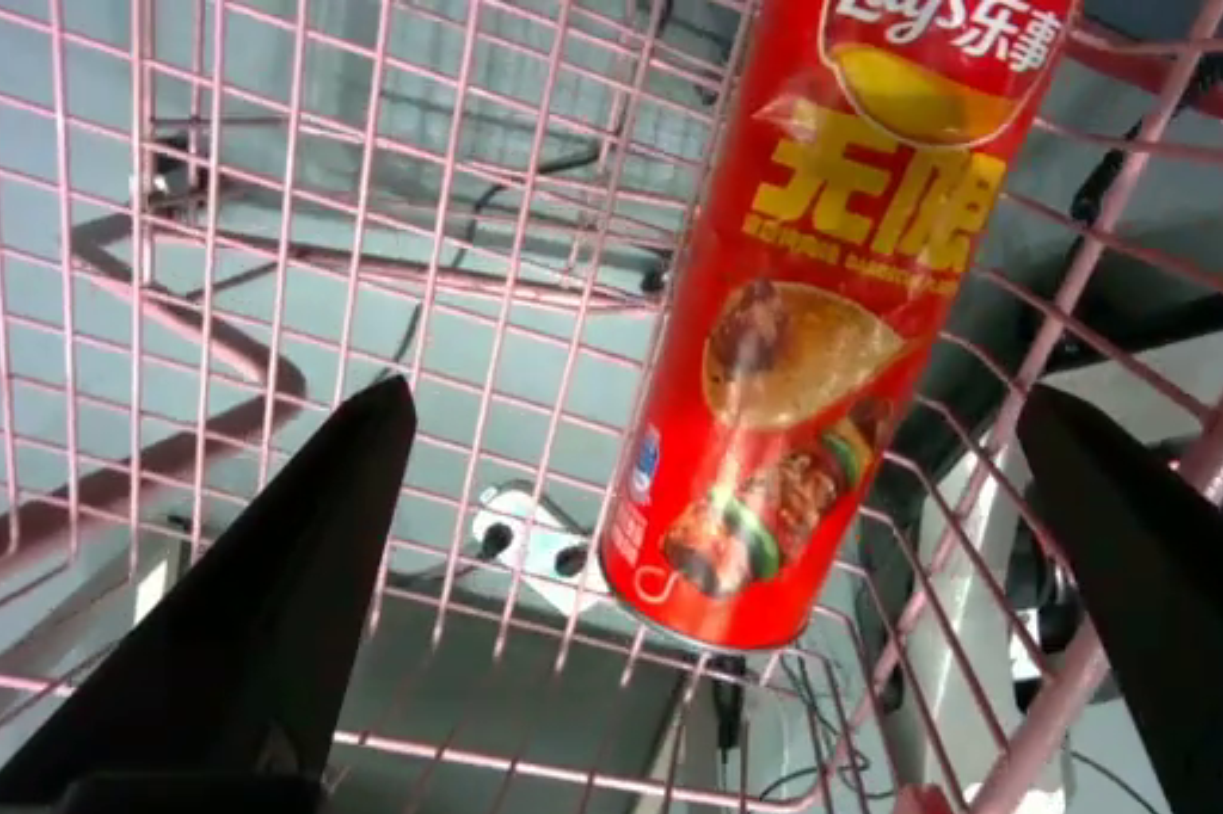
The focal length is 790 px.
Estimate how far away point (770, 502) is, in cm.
19.8
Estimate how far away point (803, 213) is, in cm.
17.3
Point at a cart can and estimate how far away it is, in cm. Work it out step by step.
Position in the image: (820, 359)
Opposite edges: (690, 245), (932, 340)
Size in the image = √((932 − 690)² + (340 − 245)²) = 260 px
True size ≈ 6.2 cm
Depth = focal length × true size ÷ size in the image = 790 × 6.2 ÷ 260 = 18.8 cm
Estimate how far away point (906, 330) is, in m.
0.183
